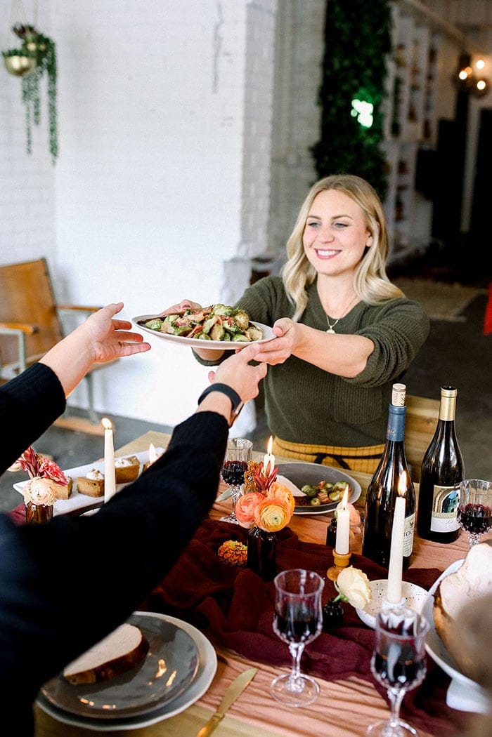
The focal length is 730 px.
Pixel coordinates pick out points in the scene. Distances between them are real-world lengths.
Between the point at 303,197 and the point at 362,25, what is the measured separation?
4.52 ft

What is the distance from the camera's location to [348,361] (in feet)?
6.11

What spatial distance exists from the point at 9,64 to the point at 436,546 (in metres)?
3.36

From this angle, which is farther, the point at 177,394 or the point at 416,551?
the point at 177,394

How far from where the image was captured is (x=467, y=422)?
4605 millimetres

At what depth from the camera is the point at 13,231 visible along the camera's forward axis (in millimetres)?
4105

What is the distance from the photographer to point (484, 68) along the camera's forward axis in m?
11.6

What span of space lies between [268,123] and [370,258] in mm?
1998

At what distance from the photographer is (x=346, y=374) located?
1900 mm

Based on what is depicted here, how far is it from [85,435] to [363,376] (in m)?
2.61

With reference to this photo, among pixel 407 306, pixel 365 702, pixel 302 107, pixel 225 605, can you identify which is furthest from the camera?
pixel 302 107

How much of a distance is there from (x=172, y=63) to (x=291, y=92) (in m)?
2.29

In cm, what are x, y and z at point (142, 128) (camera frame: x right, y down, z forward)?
(-56, -130, 398)

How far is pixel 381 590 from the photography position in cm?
126

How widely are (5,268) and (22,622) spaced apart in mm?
3471

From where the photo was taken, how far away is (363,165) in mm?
6129

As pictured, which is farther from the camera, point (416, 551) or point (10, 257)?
point (10, 257)

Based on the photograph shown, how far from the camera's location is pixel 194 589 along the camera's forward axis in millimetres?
1267

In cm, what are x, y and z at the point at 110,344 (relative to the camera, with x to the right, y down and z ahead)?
(-30, -5, 164)

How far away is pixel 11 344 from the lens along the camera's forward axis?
4.06m

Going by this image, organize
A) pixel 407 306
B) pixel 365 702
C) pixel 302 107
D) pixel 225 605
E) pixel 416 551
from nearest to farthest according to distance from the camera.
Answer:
pixel 365 702, pixel 225 605, pixel 416 551, pixel 407 306, pixel 302 107

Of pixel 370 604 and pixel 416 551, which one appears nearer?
pixel 370 604

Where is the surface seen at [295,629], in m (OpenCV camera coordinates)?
(0.07, 0.36, 1.00)
